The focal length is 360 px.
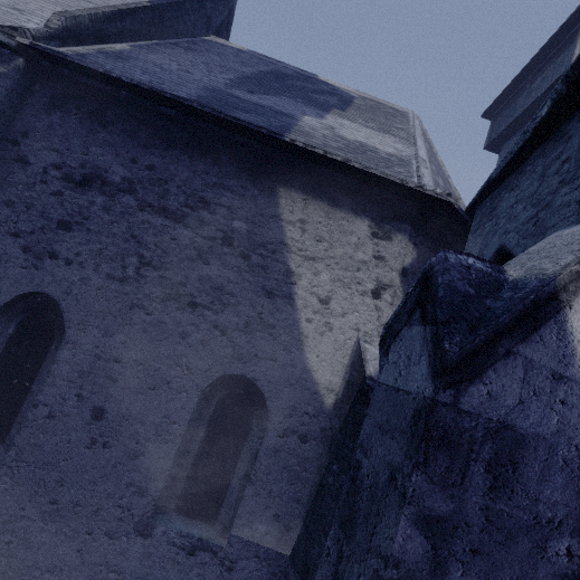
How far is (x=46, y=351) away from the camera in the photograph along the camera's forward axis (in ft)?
16.3

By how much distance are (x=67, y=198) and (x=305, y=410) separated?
174 inches

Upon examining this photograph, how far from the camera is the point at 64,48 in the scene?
5632mm

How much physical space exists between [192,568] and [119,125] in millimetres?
6001

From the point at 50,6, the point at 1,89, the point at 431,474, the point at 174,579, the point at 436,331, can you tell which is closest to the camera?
the point at 431,474

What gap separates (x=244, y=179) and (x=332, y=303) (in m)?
2.22

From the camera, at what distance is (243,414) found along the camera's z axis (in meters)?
4.90

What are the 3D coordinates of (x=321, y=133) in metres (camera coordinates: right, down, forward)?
(0.54, -2.62, 5.95)

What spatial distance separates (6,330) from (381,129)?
7290 mm

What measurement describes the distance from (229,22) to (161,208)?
8703 mm

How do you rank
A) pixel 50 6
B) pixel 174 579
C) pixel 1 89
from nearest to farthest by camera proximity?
1. pixel 174 579
2. pixel 1 89
3. pixel 50 6

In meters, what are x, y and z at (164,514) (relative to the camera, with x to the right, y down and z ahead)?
(-1.59, 2.88, 4.66)

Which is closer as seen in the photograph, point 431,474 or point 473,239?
point 431,474

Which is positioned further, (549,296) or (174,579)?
(174,579)

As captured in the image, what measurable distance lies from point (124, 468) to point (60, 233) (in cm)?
324

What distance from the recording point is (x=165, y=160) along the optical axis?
528 centimetres

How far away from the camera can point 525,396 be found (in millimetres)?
1653

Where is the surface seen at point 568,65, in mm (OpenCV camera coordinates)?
(7103, -5726, 8790)

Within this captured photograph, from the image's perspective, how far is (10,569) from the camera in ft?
14.3

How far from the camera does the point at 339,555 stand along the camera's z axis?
1.75 metres

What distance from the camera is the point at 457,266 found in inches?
73.5

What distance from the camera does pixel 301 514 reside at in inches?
177

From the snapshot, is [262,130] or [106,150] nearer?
[262,130]
